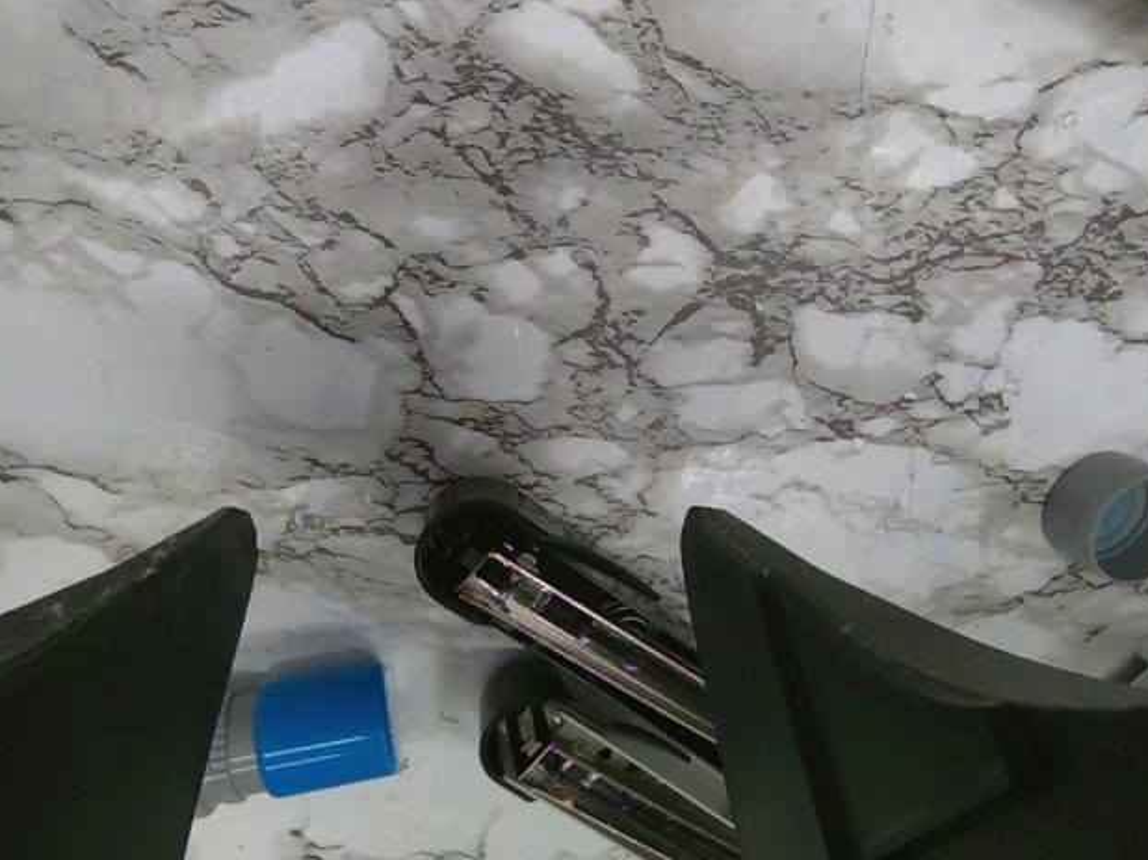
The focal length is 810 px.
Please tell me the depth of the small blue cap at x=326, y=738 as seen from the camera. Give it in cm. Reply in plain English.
18.8 centimetres or so.
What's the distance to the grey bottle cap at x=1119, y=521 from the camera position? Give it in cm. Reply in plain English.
It's roughly 22.3 centimetres from the lens.
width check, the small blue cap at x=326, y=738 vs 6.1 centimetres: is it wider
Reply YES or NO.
NO
